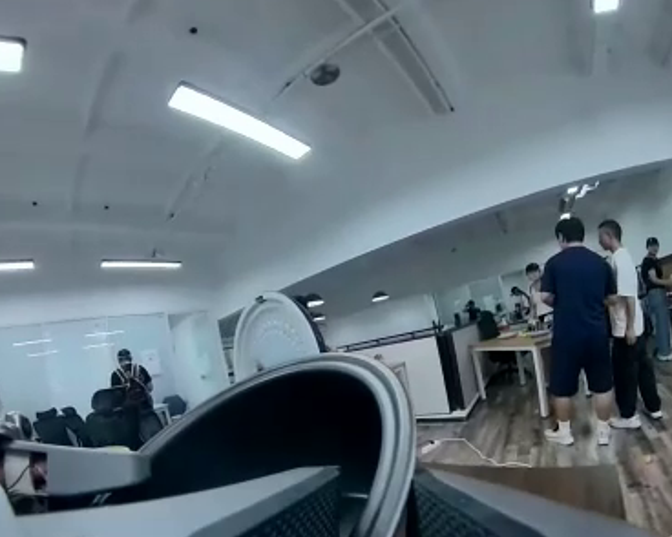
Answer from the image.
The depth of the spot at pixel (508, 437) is 169.0 cm.
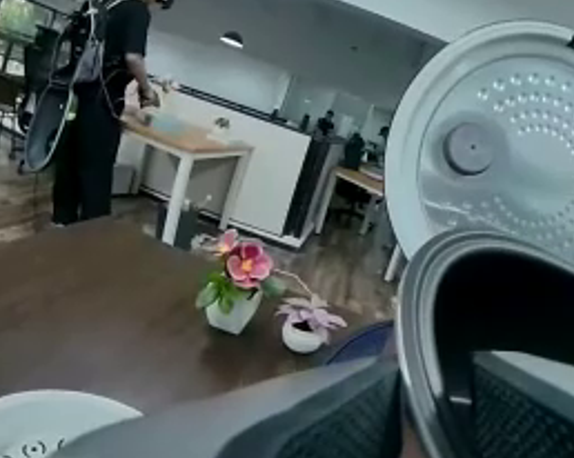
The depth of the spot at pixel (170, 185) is 302.8 cm.
